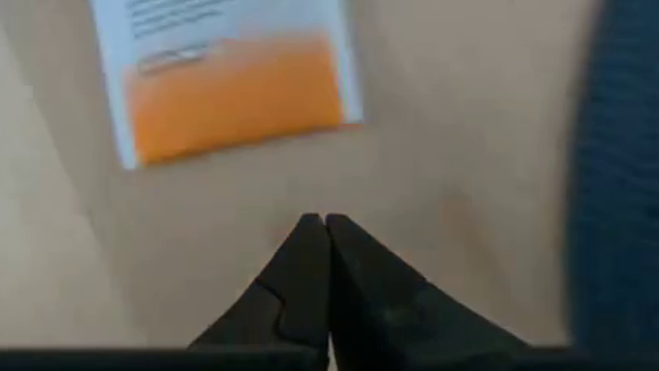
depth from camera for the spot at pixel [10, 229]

approx. 151 mm

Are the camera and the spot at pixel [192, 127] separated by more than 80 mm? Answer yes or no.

yes

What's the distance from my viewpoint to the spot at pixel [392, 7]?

approx. 126 mm

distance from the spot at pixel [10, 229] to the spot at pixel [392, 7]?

approx. 130 mm

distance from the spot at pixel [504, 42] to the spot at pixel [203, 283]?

approx. 98 mm

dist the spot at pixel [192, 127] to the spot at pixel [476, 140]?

approx. 73 mm

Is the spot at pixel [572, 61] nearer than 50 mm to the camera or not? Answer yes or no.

no

